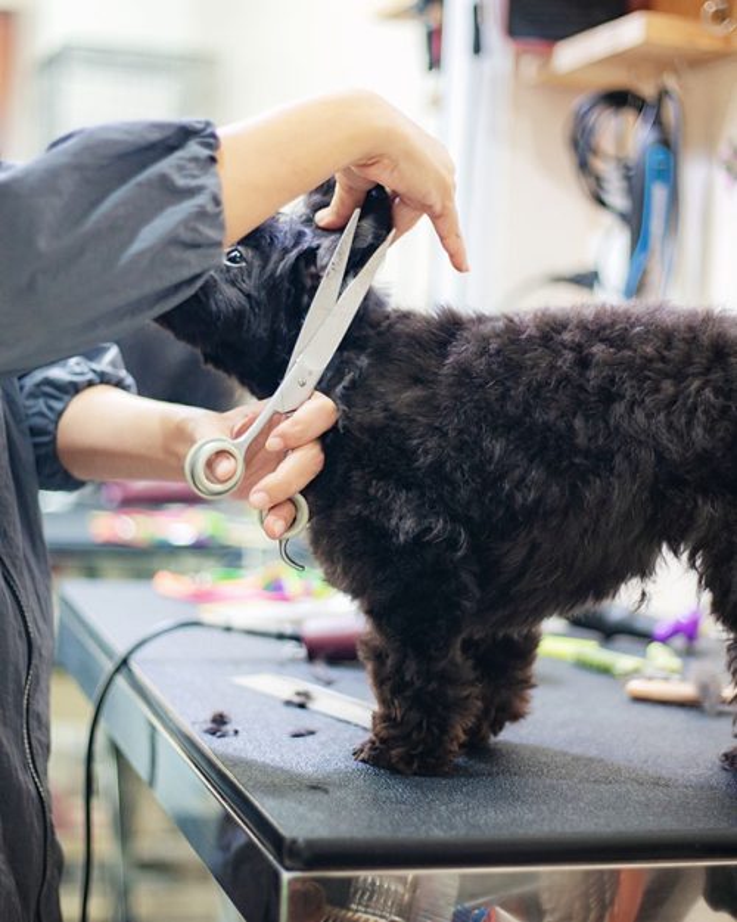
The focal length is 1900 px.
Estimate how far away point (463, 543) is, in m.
1.078
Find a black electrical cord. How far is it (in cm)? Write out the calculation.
Position in the image: (603, 155)
Edges: (608, 210), (609, 92)
Apparent size = √((609 − 608)² + (210 − 92)²) = 118 px
Actual size ≈ 11.0 cm
Distance = focal length × actual size / apparent size = 1900 × 11.0 / 118 = 177.1 cm
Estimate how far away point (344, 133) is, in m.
1.031
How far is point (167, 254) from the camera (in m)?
0.963
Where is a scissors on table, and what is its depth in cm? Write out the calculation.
Position in the image: (297, 375)
Edges: (220, 496), (391, 233)
Apparent size = √((391 − 220)² + (496 − 233)²) = 314 px
Actual size ≈ 17.9 cm
Distance = focal length × actual size / apparent size = 1900 × 17.9 / 314 = 108.3 cm
